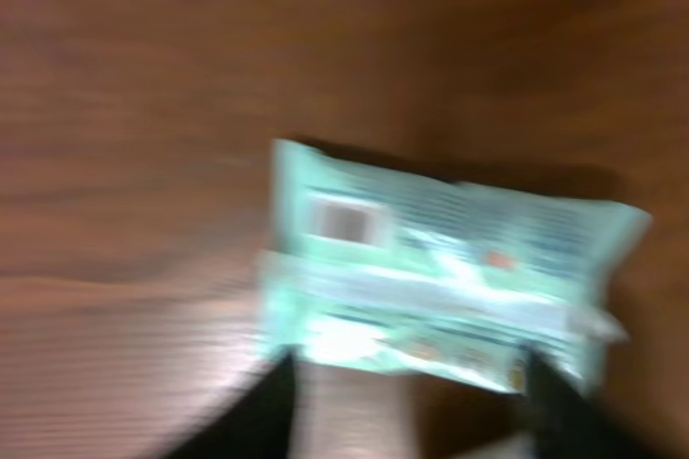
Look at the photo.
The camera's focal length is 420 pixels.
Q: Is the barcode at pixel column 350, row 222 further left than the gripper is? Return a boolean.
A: true
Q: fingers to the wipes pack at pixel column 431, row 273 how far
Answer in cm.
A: 5.6cm
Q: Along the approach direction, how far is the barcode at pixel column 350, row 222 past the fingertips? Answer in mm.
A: 64mm
